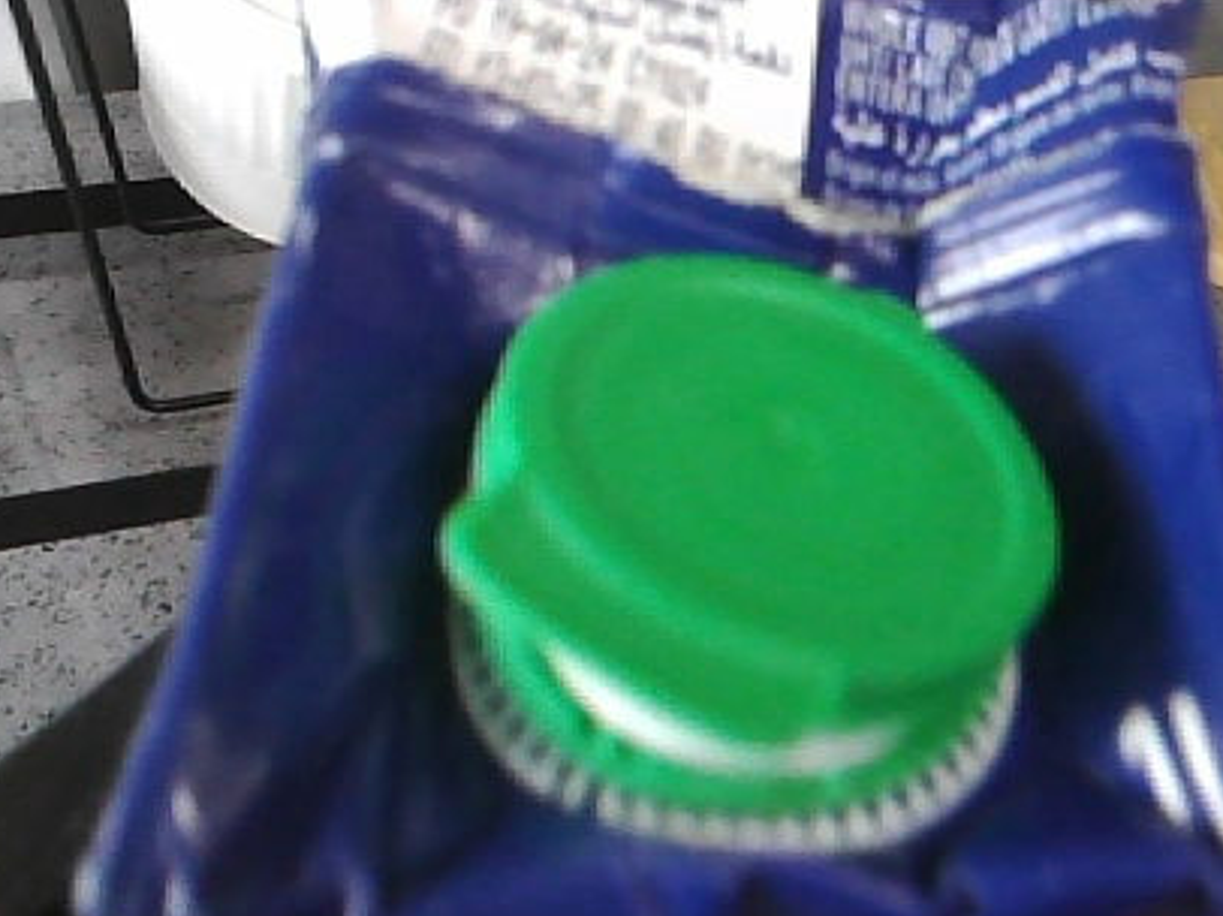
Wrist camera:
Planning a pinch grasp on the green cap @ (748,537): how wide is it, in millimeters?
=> 28
